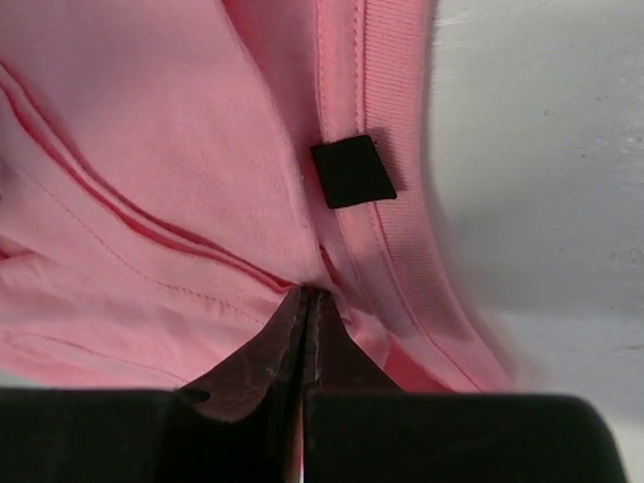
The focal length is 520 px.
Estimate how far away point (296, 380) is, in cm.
8.9
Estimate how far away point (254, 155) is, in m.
0.119
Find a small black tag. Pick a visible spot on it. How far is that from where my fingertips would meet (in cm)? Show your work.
Where the fingertips would meet: at (310, 301), depth ≈ 14.9 cm
Small black tag: at (353, 170), depth ≈ 11.6 cm
Ahead = object depth - fingertip depth = 11.6 - 14.9 = -3.3 cm
Right of the fingertips ≈ 1.1 cm
Down from the fingertips ≈ -3.3 cm
Straight-line distance = √(ahead² + right² + down²) = √((-3.3)² + 1.1² + (-3.3)²) = 4.8 cm
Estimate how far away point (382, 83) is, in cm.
10.6
